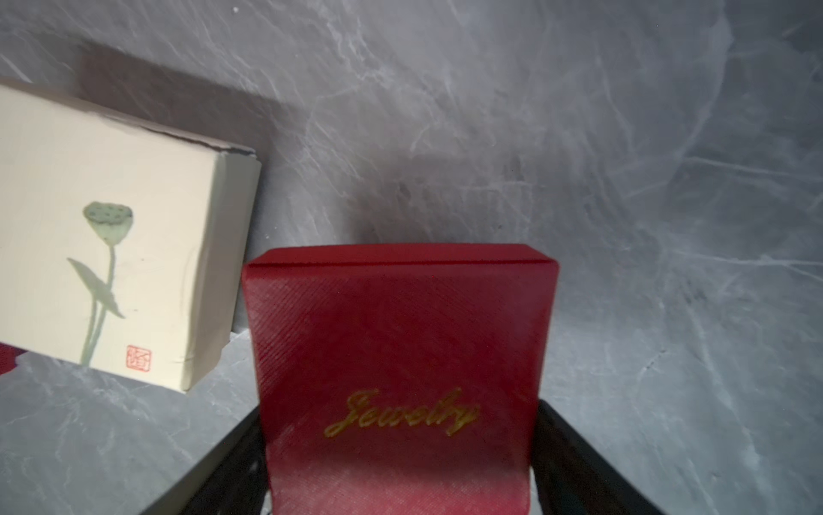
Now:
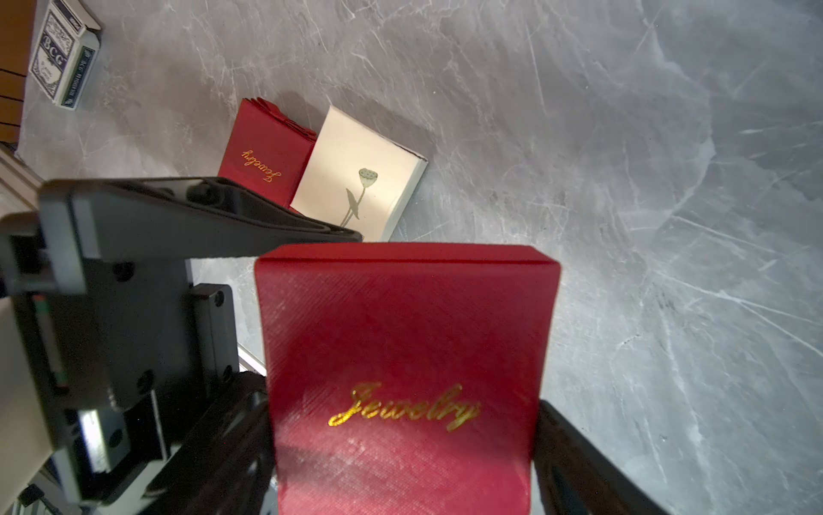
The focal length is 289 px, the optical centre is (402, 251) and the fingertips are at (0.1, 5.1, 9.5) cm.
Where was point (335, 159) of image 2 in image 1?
[12, 198]
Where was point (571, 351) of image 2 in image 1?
[577, 403]
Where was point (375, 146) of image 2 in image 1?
[107, 146]
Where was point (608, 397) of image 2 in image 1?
[638, 448]
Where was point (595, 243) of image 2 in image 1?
[581, 231]
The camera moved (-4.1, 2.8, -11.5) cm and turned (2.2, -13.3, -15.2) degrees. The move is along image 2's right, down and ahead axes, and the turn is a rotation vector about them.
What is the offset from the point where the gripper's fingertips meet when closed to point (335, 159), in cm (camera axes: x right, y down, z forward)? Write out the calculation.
Same point in image 1: (12, 198)
Lens distortion: small
With the camera's turn undone = (12, 198) rotated by (-2.2, 13.3, 15.2) degrees = (178, 149)
Parallax in x = 178 - 335 = -157 px
Pixels from centre = 178 - 402 = -224 px
Depth = (focal length × move right - pixels from centre × move ahead) / parallax = (289 × (-4.1) - (-224) × (-11.5)) / (-157) = (-1184.9 - 2576) / (-157) = -3760.9 / (-157) = 24.0 cm
Right of the camera ≈ -5.6 cm
Down from the camera ≈ -7.1 cm
Offset = (right, down, depth) - fingertips = (-5.6, -7.1, 24.0) - (0.1, 5.1, 9.5) = (-5.7, -12.2, 14.5) cm
Between the fingers? no
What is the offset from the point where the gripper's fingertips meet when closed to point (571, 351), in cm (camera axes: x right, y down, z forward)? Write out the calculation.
Same point in image 1: (577, 403)
Lens distortion: small
With the camera's turn undone = (577, 403) rotated by (-2.2, 13.3, 15.2) degrees = (629, 506)
Parallax in y = 506 - 351 = 155 px
Pixels from centre = 506 - 251 = 255 px
Depth = (focal length × move down - pixels from centre × move ahead) / parallax = (289 × 2.8 - 255 × (-11.5)) / 155 = (809.2 - (-2932.5)) / 155 = 3741.7 / 155 = 24.1 cm
Right of the camera ≈ 14.2 cm
Down from the camera ≈ 7.8 cm
Offset = (right, down, depth) - fingertips = (14.2, 7.8, 24.1) - (0.1, 5.1, 9.5) = (14.1, 2.7, 14.6) cm
Between the fingers? no
